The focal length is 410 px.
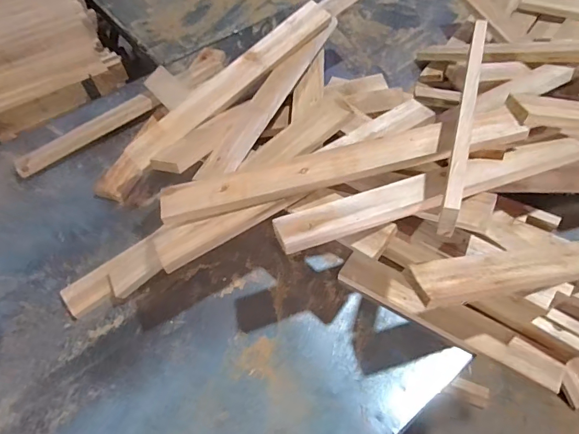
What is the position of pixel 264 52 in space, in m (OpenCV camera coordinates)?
(-0.049, -0.333, 0.835)

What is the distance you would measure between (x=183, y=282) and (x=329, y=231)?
1.140 ft

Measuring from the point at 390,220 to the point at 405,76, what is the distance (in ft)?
2.08

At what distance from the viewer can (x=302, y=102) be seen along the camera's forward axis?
32.52 inches

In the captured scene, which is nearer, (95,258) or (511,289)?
(511,289)

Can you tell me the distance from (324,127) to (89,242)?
525 mm

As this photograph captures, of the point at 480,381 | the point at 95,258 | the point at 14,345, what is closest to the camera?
the point at 14,345

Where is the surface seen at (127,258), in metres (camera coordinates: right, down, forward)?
(-0.293, 0.075, 0.776)

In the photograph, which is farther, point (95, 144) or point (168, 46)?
point (168, 46)

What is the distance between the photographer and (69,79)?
45.87 inches

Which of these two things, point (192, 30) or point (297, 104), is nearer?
point (297, 104)

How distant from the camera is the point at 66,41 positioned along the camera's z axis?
1210mm

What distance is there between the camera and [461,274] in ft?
1.76

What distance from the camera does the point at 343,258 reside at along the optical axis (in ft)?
2.53

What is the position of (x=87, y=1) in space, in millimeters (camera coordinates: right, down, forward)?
(-640, -685, 1360)

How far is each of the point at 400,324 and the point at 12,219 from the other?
789mm

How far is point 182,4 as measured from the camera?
4.332 feet

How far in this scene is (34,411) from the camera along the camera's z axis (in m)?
0.67

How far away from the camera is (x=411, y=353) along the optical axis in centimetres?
67.0

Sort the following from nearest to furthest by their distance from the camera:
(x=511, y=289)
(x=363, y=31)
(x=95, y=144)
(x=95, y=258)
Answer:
(x=511, y=289) < (x=95, y=258) < (x=95, y=144) < (x=363, y=31)

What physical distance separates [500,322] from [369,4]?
1034mm

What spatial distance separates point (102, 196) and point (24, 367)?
34.2 centimetres

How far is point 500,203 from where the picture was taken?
739 mm
